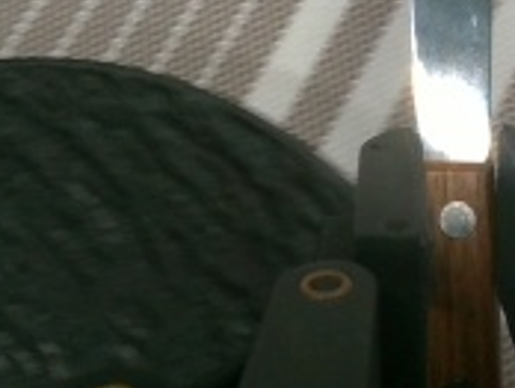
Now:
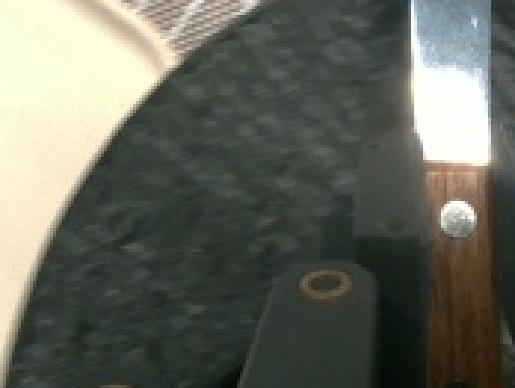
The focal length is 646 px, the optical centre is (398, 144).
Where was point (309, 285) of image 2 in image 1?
on the gripper
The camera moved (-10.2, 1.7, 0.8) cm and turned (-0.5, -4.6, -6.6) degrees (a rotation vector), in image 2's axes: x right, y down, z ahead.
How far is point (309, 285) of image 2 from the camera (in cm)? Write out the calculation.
Match in image 1: it moves with the camera, so can't triangulate
Estimated depth ≈ 7.2 cm
